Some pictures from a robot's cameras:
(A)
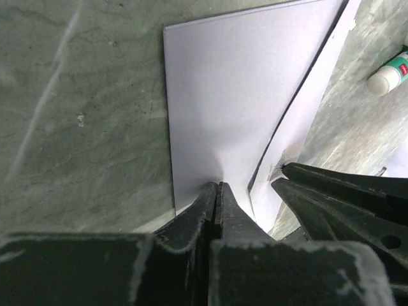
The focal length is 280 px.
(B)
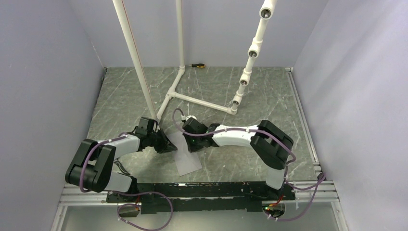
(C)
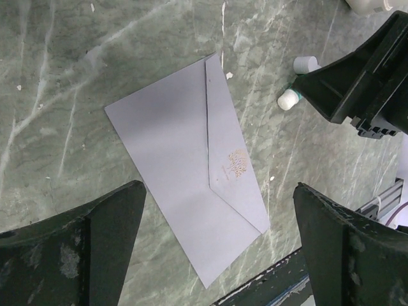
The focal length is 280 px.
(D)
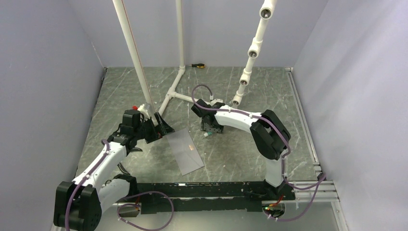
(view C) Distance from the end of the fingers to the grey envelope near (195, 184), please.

11.7 cm

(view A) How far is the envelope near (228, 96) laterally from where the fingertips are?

Right: 0.5 cm

